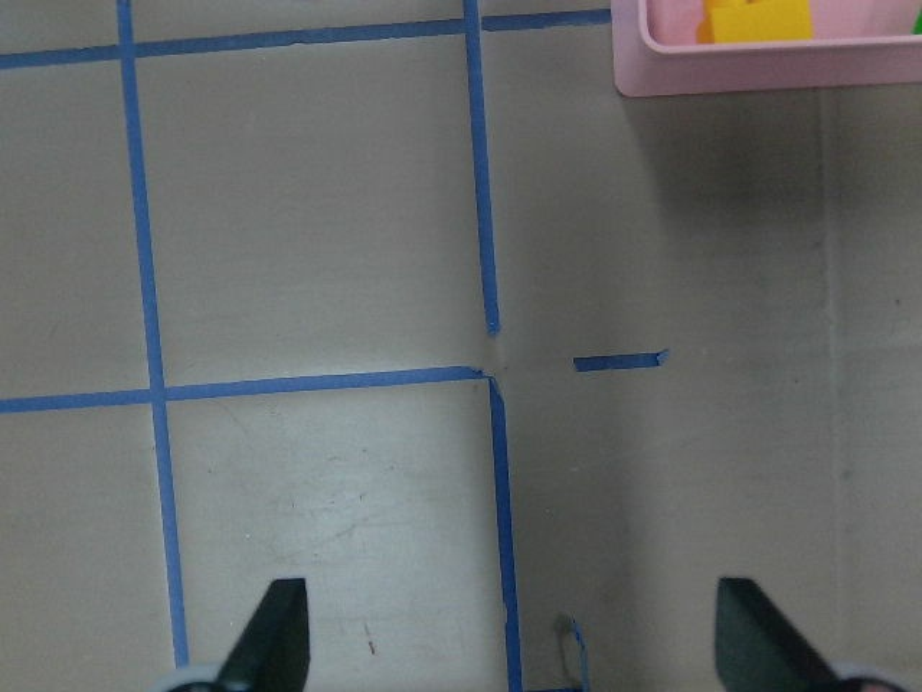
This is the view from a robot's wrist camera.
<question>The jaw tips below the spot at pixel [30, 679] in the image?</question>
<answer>No.</answer>
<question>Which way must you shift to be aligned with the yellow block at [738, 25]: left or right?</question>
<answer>Right.</answer>
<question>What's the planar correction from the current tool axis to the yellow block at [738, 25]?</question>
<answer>Right by 16.4 cm, up by 23.6 cm.</answer>
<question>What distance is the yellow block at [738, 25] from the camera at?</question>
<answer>43.6 cm.</answer>
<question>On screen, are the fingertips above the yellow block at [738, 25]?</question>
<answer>No.</answer>
